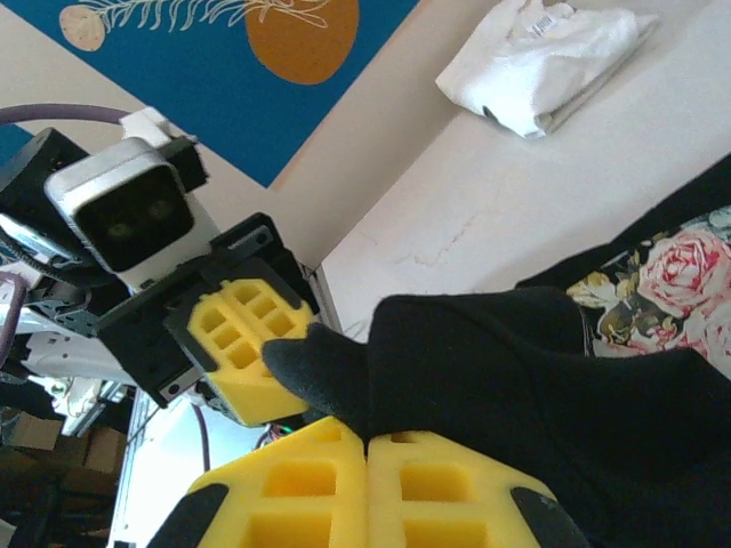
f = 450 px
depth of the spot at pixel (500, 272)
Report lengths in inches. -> The camera is 18.0 in from the spot at pixel (500, 272).
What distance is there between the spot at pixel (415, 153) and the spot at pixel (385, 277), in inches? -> Looks like 10.5 in.
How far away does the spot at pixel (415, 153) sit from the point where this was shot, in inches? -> About 29.6 in from the camera.
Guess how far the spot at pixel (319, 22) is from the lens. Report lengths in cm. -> Roughly 61.2 cm from the viewpoint.
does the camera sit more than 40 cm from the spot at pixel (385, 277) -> Yes
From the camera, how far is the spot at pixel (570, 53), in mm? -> Its depth is about 470 mm.
